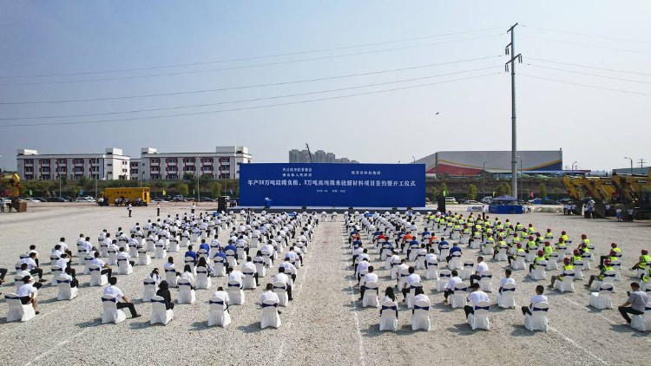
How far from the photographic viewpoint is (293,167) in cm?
4988

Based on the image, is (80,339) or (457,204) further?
(457,204)

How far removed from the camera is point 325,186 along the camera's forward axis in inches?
1957

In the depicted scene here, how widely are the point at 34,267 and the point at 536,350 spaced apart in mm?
15414

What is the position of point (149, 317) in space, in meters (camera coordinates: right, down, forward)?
(-4.32, 3.32, 11.79)

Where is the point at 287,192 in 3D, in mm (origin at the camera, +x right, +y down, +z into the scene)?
(-3916, 945, 49750)

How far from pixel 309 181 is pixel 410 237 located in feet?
90.8

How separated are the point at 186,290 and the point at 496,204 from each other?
5122 cm

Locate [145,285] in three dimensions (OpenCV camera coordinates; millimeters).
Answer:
(-5028, 2872, 13391)

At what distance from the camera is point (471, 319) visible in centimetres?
1086

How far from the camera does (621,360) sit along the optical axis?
895 centimetres

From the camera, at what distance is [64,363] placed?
8.77m

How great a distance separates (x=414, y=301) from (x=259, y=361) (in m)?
4.31

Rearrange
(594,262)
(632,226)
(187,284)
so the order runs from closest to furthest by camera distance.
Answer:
1. (187,284)
2. (594,262)
3. (632,226)

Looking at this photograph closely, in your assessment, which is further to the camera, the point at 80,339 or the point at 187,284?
the point at 187,284

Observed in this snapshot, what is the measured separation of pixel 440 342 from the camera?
32.8 feet

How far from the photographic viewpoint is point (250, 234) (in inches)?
1023

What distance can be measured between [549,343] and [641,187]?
38138 mm

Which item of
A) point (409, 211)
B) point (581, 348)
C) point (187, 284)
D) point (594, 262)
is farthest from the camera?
point (409, 211)

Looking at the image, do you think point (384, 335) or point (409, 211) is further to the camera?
point (409, 211)

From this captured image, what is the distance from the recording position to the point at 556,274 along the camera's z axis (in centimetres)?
1727

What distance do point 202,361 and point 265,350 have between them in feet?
4.01

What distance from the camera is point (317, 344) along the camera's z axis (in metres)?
9.80
